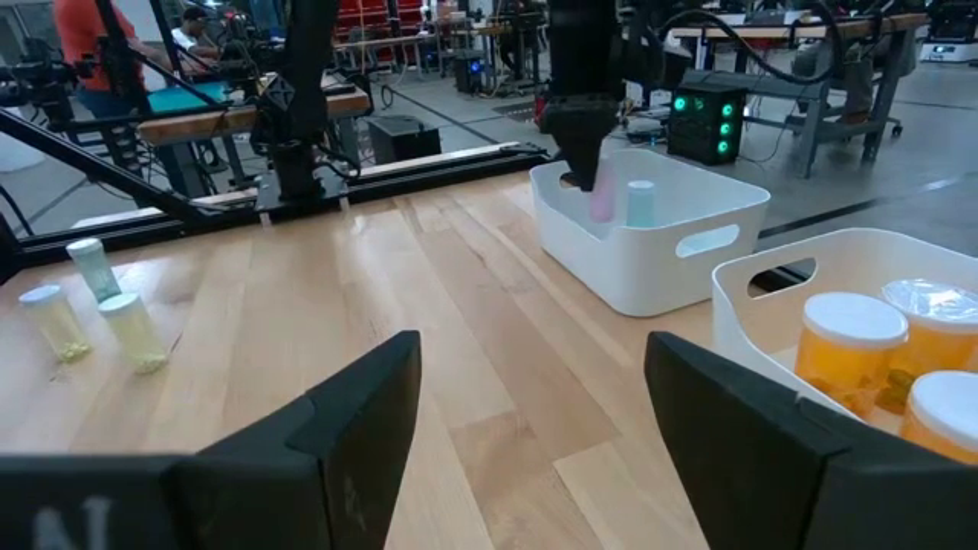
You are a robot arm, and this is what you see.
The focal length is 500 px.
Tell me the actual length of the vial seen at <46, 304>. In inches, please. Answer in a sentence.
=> The length of the vial seen at <46, 304> is about 2.6 in.
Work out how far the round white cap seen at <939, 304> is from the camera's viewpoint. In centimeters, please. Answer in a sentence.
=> In this image, the depth of the round white cap seen at <939, 304> is roughly 26.1 cm.
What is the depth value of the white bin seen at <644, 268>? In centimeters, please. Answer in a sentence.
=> The camera sees the white bin seen at <644, 268> at a depth of 37.1 cm.
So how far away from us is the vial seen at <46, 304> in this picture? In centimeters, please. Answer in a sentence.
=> The camera is separated from the vial seen at <46, 304> by 39.4 cm.
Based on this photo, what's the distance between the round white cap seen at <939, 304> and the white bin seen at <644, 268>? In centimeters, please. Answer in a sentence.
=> The round white cap seen at <939, 304> and the white bin seen at <644, 268> are 16.7 cm apart.
